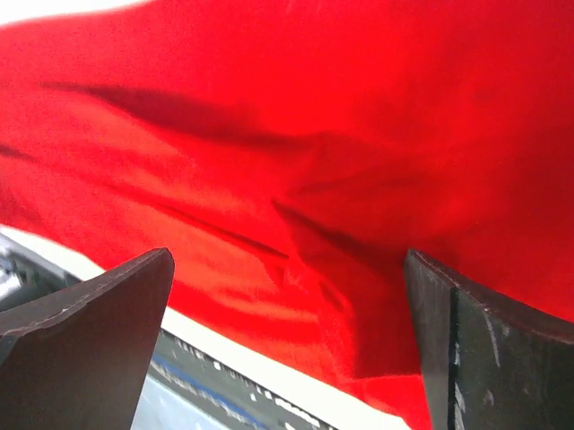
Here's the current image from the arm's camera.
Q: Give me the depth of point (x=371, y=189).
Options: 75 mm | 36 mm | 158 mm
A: 158 mm
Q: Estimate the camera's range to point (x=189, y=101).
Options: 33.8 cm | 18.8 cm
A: 18.8 cm
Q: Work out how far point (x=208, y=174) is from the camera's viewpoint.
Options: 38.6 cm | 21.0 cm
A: 21.0 cm
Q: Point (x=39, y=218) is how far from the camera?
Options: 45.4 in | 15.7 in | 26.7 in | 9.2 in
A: 15.7 in
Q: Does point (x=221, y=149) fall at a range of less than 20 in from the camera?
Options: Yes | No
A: Yes
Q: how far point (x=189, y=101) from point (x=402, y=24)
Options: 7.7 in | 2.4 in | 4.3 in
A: 4.3 in
